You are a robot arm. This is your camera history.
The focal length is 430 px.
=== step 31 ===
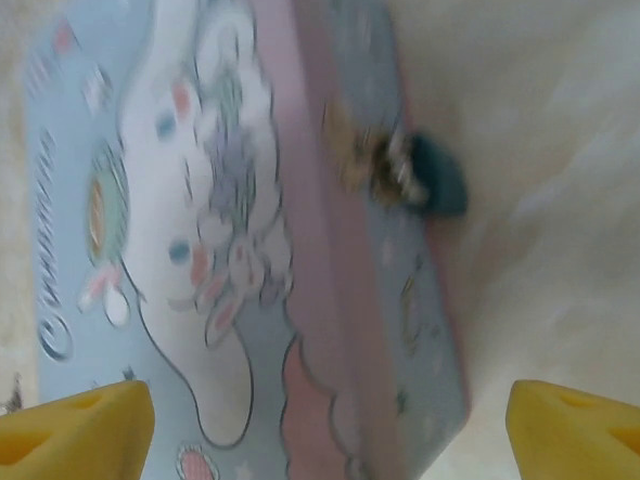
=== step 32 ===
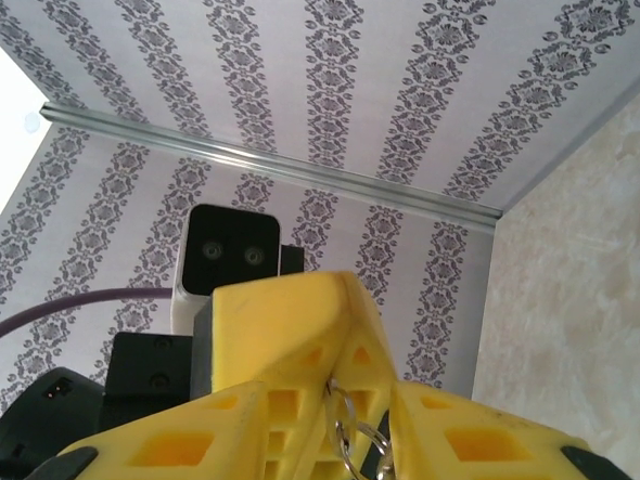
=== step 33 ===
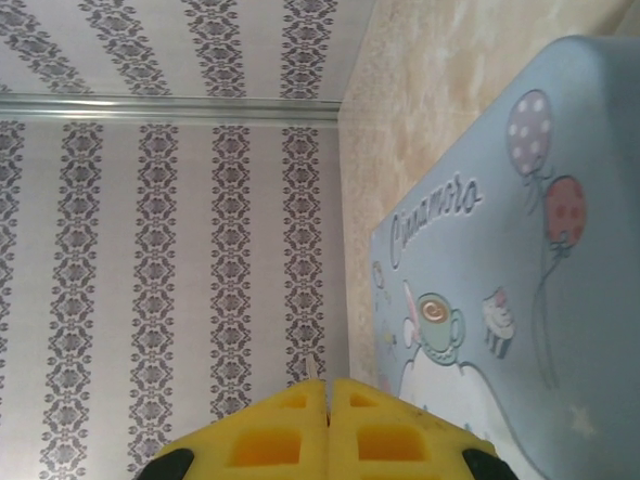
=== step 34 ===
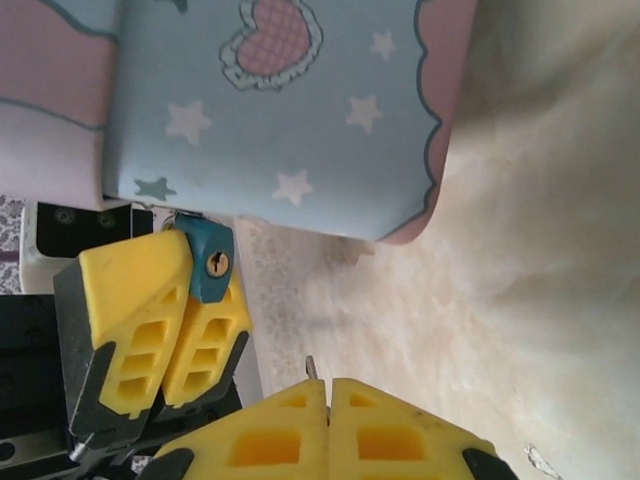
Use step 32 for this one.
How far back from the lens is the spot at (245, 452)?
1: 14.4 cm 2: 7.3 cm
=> 2
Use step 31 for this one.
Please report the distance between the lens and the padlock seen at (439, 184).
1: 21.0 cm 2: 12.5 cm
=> 2
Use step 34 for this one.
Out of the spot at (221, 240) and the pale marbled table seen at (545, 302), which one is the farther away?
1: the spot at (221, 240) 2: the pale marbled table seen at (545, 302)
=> 1
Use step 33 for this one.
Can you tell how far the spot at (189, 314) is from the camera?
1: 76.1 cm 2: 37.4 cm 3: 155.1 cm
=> 1
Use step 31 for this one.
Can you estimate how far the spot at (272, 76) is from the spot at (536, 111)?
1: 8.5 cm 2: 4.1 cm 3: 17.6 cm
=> 1
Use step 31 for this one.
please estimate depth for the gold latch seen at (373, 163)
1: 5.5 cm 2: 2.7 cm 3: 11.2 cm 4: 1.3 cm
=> 3
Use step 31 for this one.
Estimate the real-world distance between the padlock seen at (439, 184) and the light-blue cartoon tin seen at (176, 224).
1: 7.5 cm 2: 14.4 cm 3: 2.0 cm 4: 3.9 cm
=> 1
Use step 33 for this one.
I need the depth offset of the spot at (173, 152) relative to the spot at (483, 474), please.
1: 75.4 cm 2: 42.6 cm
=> 1
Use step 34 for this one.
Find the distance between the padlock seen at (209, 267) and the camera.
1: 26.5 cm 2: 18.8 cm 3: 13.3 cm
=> 3
